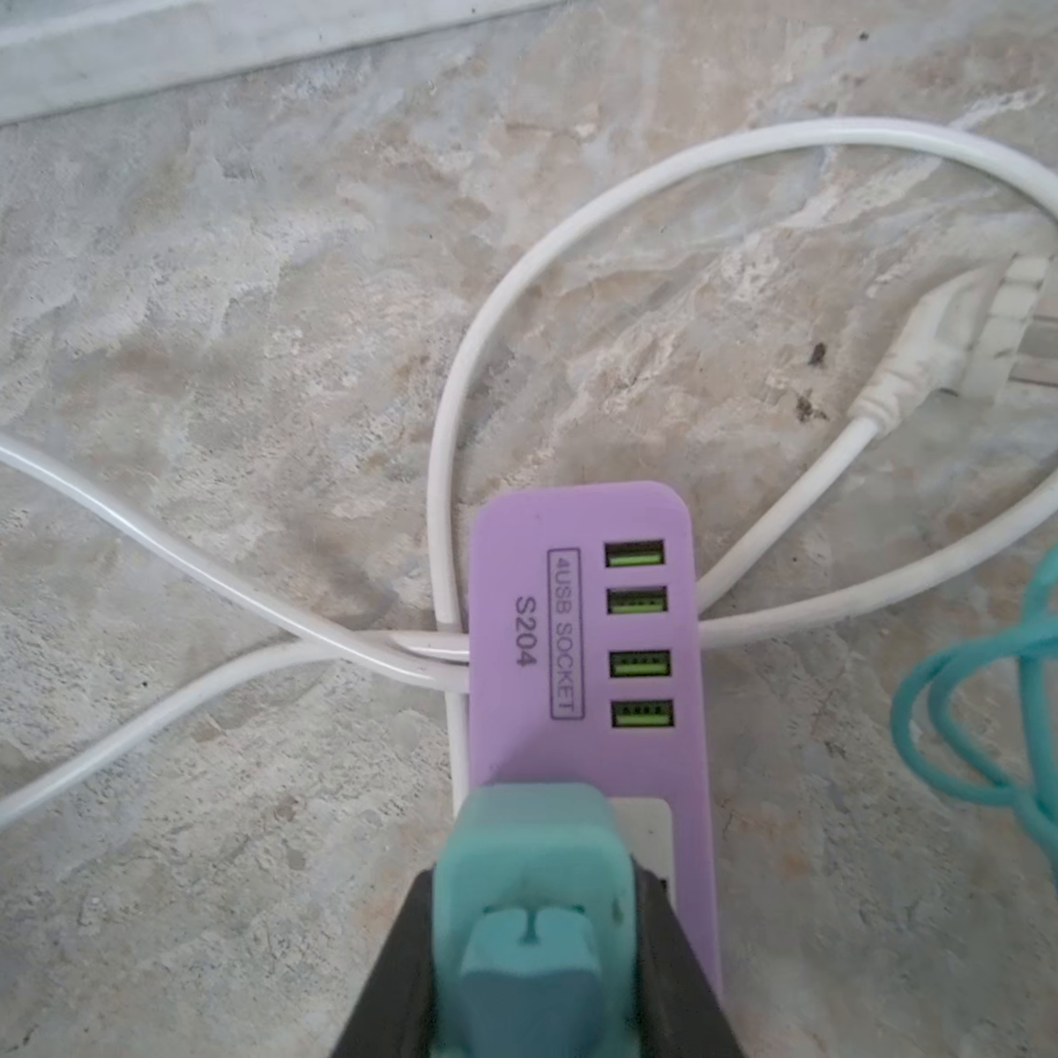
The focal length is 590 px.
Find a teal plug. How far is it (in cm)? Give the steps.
Location: (523, 839)
Endpoints: (432, 920), (637, 920)
Apparent size = 637 - 432 = 205 px
True size ≈ 2.7 cm
Depth = focal length * true size / apparent size = 590 * 2.7 / 205 = 7.8 cm
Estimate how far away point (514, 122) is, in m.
0.223
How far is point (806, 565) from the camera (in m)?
0.165
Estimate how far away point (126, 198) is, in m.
0.243
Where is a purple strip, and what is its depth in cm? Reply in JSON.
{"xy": [580, 597], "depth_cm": 12.6}
